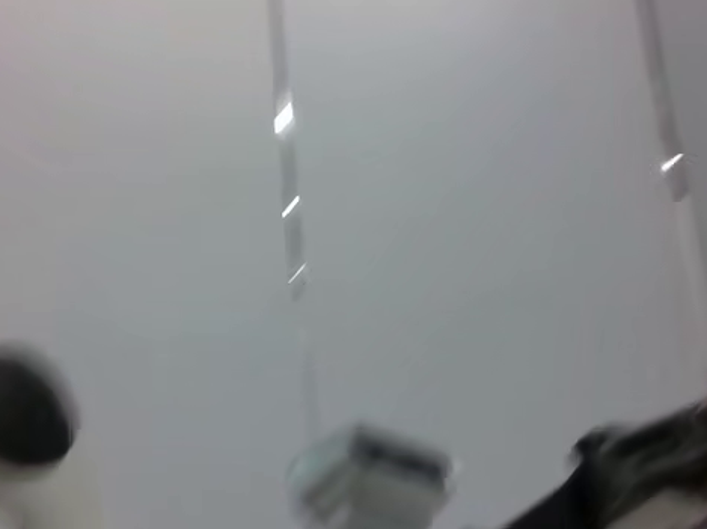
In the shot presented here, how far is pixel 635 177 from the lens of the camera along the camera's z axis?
3.046ft

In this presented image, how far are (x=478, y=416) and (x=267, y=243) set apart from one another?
0.256 m

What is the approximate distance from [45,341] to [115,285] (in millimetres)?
76

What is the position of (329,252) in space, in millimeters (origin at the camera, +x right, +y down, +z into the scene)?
(-23, -12, 869)

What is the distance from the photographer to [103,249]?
0.838 m

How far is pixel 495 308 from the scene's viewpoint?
2.874 ft

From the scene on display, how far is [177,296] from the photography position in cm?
83.8

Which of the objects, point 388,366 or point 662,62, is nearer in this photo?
point 388,366

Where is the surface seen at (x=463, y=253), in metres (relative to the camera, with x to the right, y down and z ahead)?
(0.107, -0.010, 0.886)

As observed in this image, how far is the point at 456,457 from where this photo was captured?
83.6 cm

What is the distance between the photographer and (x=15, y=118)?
85.5 cm

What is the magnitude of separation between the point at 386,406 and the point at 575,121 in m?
0.354

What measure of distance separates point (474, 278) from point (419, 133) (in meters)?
0.156

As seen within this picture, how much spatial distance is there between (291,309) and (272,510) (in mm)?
180

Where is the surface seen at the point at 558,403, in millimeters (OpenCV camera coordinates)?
(194, 131, 861)

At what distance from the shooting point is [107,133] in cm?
86.5

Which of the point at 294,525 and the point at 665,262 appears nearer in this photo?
the point at 294,525

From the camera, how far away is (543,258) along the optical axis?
35.23 inches

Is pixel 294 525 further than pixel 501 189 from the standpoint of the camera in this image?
No

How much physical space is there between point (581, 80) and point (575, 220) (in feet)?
0.502

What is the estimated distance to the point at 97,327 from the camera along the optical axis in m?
0.821
